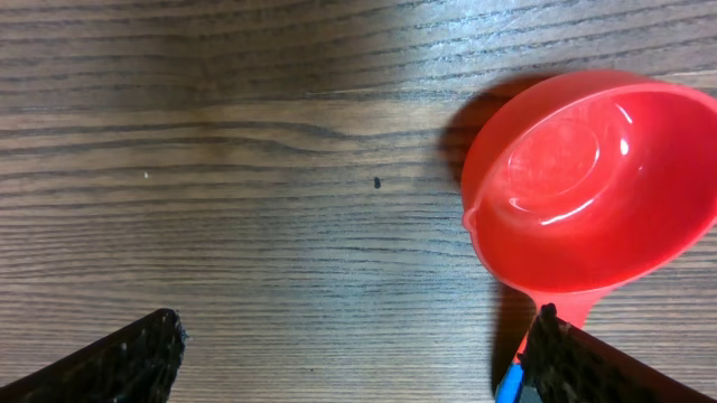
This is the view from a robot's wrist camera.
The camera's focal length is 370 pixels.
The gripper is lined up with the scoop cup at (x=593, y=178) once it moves 3.0 inches to the right and 1.1 inches up.
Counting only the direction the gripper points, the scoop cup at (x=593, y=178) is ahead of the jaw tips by 1.5 inches.
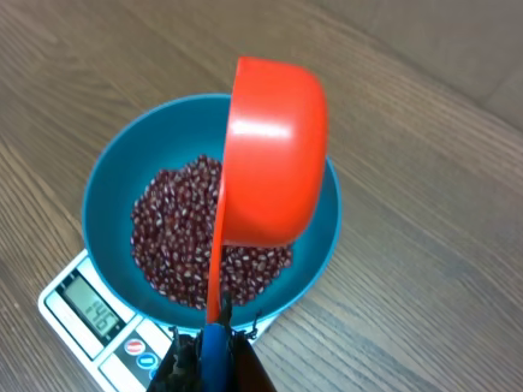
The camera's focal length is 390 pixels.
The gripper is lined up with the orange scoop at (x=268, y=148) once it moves 0.5 inches to the right and 1.6 inches up.
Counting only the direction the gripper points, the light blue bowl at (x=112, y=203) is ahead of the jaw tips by 7.5 inches.
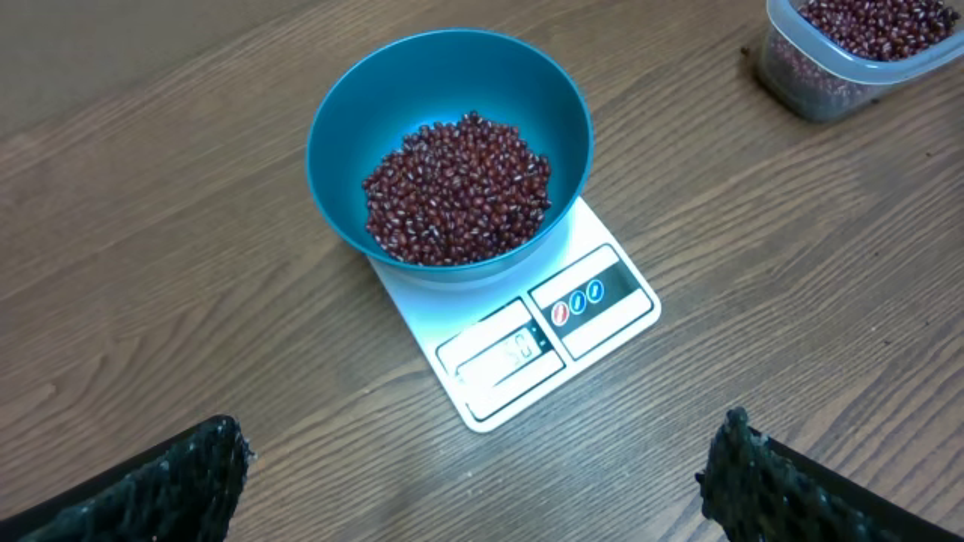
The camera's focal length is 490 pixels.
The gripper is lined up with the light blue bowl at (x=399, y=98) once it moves 2.3 inches to the left and 1.2 inches up.
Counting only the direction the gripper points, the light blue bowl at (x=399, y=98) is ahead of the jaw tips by 11.4 inches.
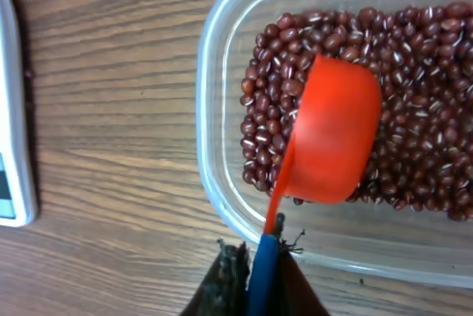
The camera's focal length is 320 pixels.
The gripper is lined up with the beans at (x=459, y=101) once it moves 3.4 inches to the right and 1.3 inches up.
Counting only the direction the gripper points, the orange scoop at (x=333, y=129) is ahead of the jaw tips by 1.3 inches.
